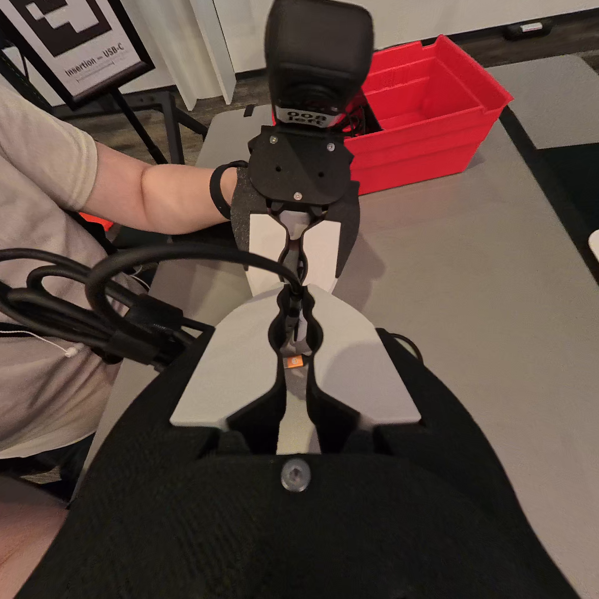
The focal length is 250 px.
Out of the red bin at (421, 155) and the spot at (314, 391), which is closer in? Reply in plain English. Comparing the red bin at (421, 155) and the spot at (314, 391), the smaller distance from the camera belongs to the spot at (314, 391).
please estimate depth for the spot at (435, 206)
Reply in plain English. Along the camera's viewing axis, the spot at (435, 206) is 0.373 m out.
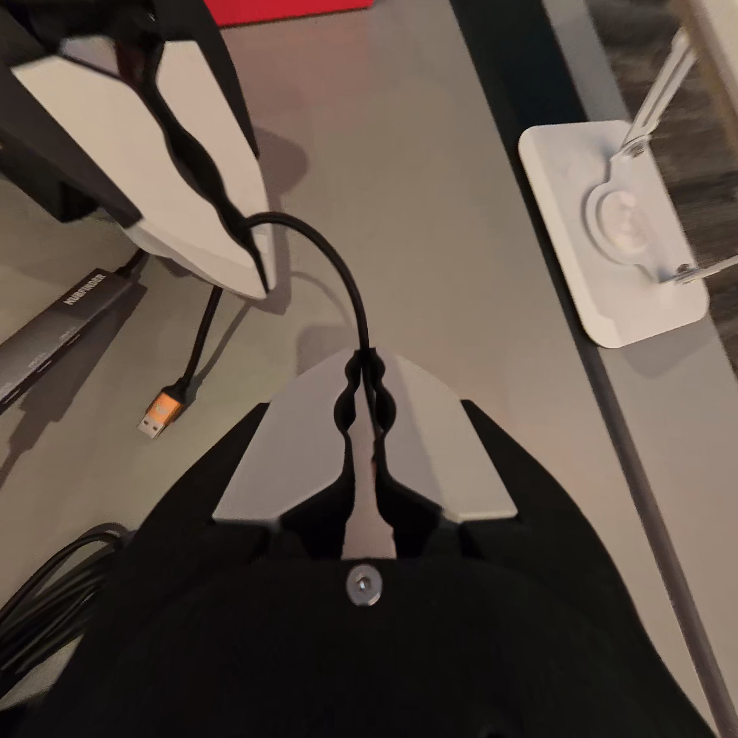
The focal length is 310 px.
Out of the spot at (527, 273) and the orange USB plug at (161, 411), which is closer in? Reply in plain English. Comparing the spot at (527, 273) and the orange USB plug at (161, 411), the smaller distance from the camera belongs to the orange USB plug at (161, 411).
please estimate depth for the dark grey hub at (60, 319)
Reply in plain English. Along the camera's viewing axis, the dark grey hub at (60, 319) is 0.163 m out.
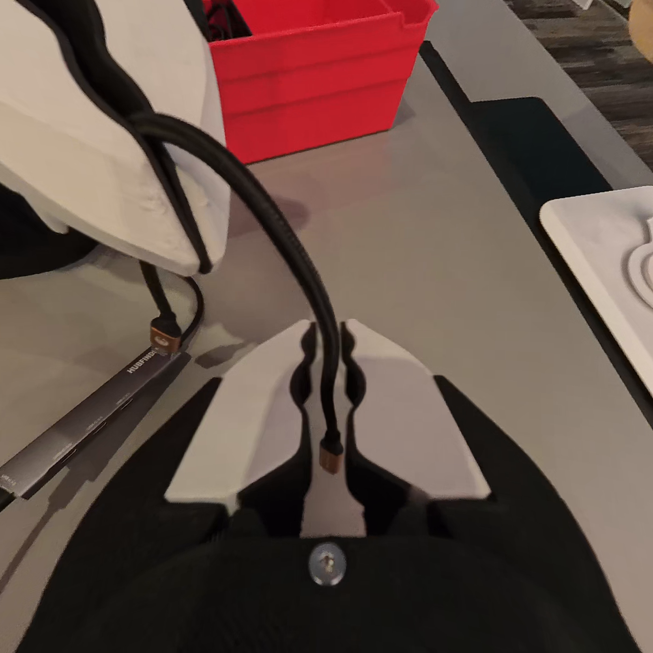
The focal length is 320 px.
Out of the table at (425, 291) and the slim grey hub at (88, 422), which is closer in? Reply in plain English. Comparing the table at (425, 291) and the slim grey hub at (88, 422), the smaller distance from the camera belongs to the slim grey hub.
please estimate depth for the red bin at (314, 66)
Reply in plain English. Along the camera's viewing axis, the red bin at (314, 66) is 0.264 m out.
